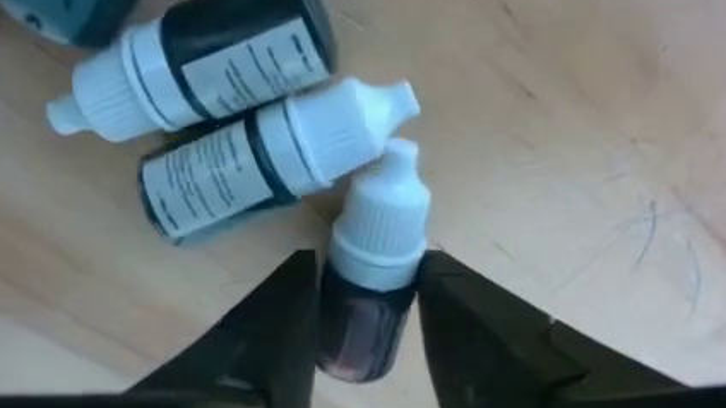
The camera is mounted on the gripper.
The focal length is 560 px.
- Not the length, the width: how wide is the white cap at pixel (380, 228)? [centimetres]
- 1.5 cm.
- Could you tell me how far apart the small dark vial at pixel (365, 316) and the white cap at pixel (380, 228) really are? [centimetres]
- 1.8 cm.
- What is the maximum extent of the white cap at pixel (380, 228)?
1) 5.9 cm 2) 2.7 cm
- 2
